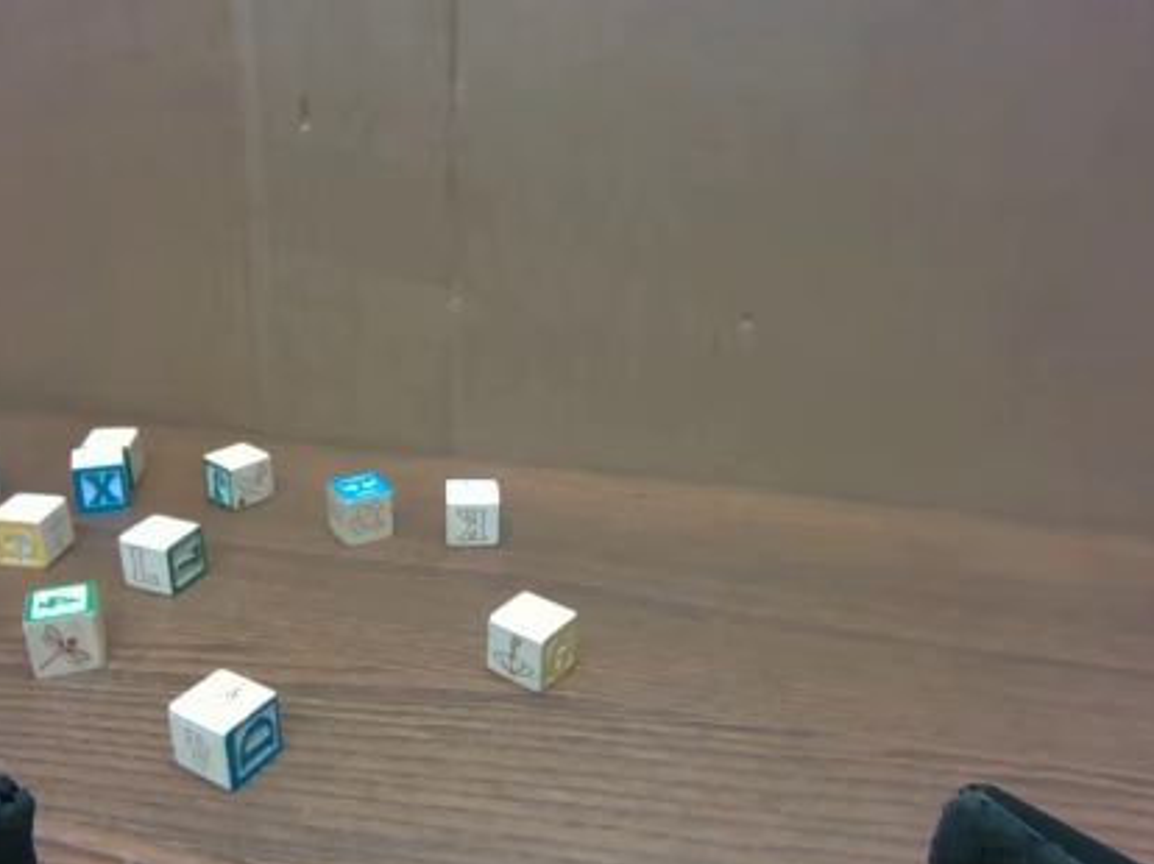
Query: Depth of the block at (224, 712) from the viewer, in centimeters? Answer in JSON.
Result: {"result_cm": 34.6}
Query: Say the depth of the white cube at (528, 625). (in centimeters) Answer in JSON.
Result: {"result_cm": 40.6}
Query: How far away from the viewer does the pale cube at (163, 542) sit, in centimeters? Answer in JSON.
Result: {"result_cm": 46.7}
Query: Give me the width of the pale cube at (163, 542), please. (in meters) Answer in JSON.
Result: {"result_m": 0.042}
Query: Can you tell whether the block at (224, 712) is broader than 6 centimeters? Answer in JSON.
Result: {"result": false}
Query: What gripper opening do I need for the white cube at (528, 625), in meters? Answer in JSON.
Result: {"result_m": 0.039}
